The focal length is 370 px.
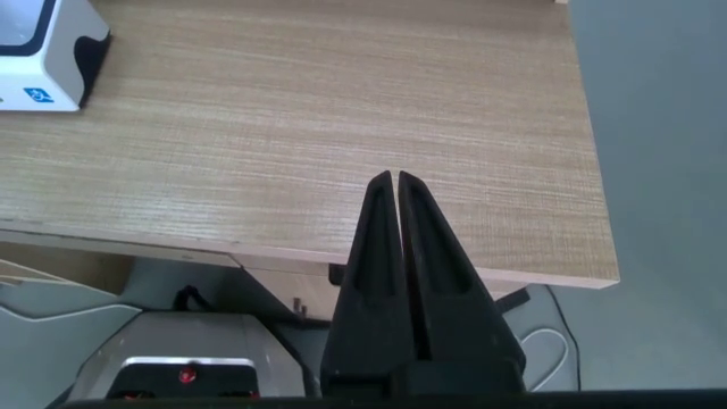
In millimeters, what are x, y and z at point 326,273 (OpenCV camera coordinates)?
(-42, 80, 434)

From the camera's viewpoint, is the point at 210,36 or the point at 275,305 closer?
the point at 210,36

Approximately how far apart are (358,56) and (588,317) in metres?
0.996

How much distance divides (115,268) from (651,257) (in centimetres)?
152.4

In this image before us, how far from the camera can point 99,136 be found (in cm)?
35.0

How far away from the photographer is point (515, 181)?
34.8 cm

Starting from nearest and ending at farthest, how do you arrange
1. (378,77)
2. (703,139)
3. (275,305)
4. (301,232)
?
1. (301,232)
2. (378,77)
3. (275,305)
4. (703,139)

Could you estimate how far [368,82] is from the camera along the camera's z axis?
1.285 feet

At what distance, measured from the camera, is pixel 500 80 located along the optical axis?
403 mm

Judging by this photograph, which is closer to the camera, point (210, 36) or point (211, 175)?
point (211, 175)

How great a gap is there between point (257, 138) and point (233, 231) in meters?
0.095

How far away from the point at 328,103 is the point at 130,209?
0.206 m

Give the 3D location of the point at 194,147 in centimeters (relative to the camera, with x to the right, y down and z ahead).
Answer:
(-15.8, -5.4, 35.0)

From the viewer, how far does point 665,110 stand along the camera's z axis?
1.360 metres

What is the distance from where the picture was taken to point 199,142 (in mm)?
352

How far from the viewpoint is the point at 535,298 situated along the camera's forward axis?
3.365 feet

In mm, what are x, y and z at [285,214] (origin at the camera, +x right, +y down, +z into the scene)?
(-67, 8, 325)

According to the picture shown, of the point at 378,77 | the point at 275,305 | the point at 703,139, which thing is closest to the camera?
the point at 378,77

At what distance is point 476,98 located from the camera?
39.0cm

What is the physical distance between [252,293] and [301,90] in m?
0.761

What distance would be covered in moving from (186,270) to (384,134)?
0.876m

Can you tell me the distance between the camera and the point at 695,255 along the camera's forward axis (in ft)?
3.674
